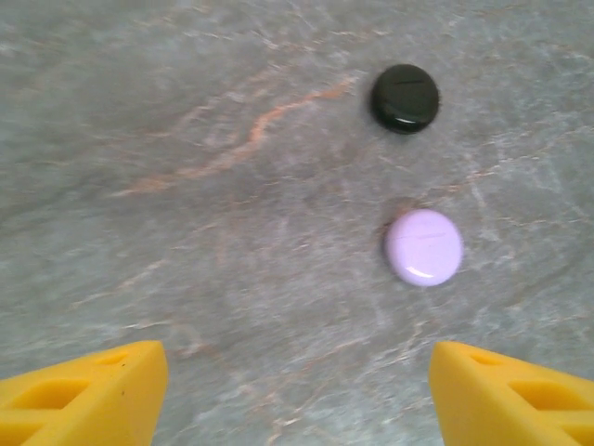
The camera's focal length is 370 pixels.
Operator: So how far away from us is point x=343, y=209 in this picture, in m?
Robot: 0.243m
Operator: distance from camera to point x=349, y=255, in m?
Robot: 0.238m
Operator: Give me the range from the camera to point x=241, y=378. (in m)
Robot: 0.214m
